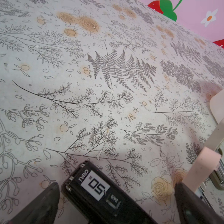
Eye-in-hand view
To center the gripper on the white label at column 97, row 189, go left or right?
left
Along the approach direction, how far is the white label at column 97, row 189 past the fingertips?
0.7 cm
